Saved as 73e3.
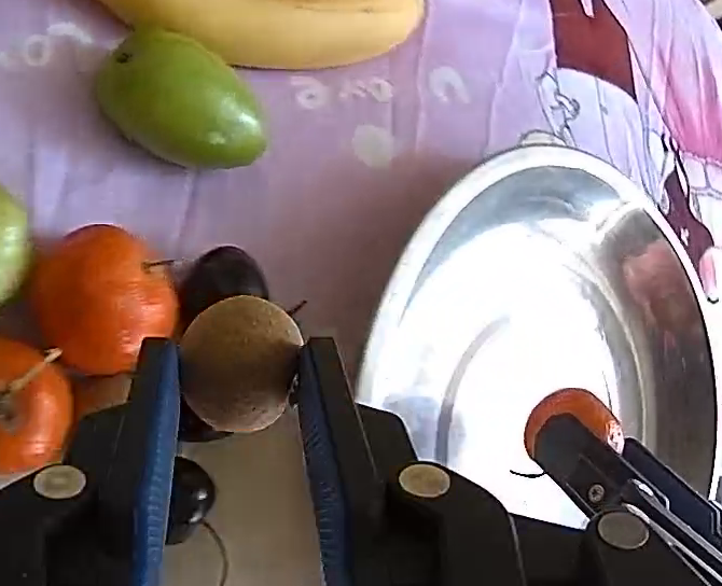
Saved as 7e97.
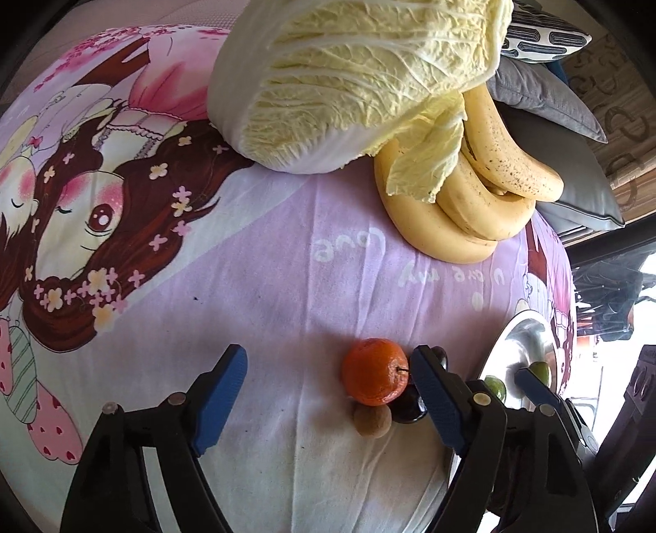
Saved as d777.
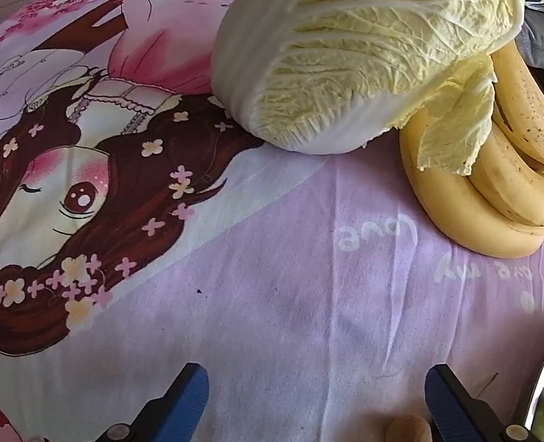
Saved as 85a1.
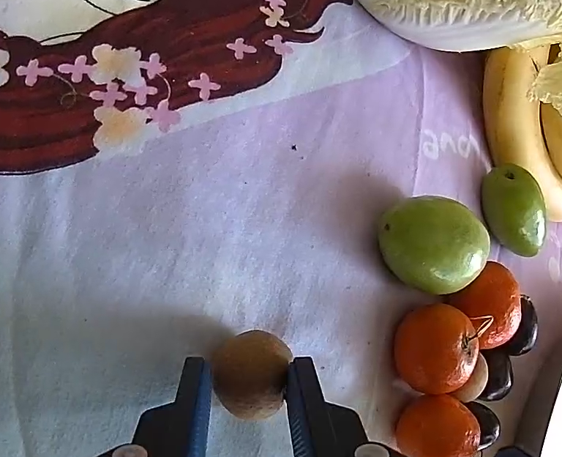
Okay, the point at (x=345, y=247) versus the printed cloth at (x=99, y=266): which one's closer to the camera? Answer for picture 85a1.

printed cloth at (x=99, y=266)

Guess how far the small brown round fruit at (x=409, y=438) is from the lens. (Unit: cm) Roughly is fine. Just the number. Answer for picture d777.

11

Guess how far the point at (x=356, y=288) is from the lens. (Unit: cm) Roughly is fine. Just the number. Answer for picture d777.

16

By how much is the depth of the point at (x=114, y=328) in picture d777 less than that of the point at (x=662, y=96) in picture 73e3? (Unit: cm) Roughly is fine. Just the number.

27

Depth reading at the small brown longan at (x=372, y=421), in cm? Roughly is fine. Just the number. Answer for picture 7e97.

13

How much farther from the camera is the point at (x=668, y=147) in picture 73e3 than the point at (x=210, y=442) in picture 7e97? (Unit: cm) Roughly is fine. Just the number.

32

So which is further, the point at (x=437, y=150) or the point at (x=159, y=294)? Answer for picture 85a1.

point at (x=437, y=150)

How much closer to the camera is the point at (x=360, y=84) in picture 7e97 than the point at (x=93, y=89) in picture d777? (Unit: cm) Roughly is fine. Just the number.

12

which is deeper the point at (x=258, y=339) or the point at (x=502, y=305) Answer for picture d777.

point at (x=502, y=305)

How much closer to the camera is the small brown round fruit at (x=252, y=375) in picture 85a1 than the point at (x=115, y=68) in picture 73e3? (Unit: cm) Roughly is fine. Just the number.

6

